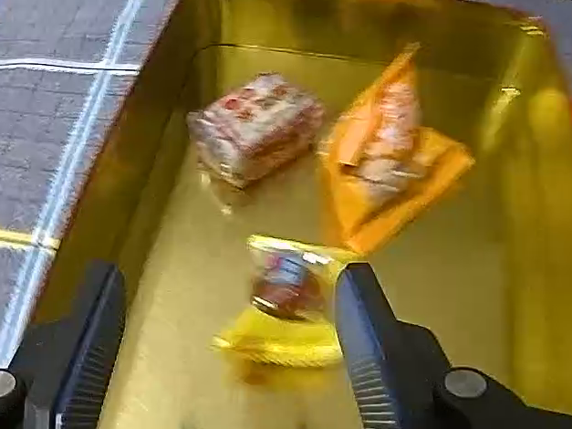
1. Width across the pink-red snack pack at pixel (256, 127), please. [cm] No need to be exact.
4 centimetres
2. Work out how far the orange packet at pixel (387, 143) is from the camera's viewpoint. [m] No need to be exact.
0.21 metres
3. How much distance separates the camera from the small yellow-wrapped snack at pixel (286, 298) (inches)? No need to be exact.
7 inches
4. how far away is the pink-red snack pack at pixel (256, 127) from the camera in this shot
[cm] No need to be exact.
23 centimetres
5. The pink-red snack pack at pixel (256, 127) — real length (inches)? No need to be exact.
2 inches
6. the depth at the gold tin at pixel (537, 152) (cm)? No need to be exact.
23 centimetres
